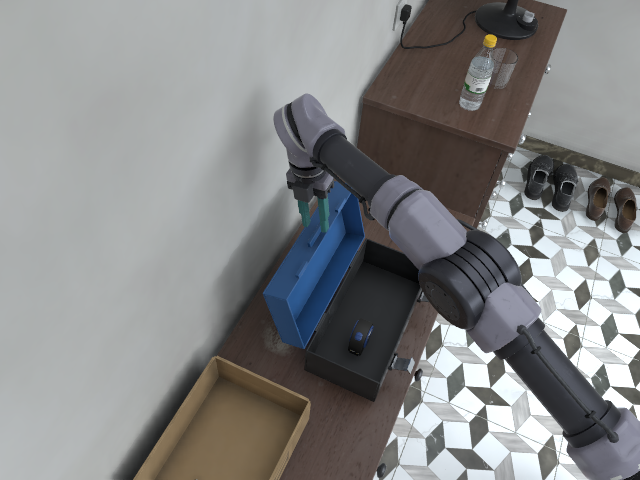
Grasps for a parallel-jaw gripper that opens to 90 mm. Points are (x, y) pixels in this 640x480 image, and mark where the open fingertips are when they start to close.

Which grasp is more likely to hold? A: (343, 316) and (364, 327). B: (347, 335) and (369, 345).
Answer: B

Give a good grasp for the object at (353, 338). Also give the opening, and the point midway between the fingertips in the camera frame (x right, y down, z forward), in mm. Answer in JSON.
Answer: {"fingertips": [[348, 330], [372, 341]], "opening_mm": 59, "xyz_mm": [92, 216, 1302]}

